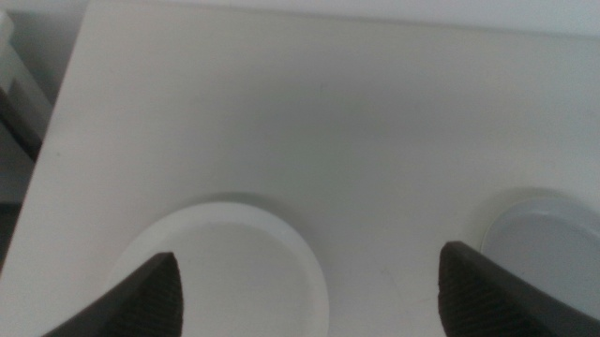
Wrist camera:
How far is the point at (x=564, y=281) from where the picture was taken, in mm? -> 424
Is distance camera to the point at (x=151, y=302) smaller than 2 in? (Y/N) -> N.
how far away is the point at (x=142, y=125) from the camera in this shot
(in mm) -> 459
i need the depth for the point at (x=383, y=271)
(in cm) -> 40.7
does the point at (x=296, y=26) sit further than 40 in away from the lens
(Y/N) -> N.
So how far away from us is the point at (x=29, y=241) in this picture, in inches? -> 15.2
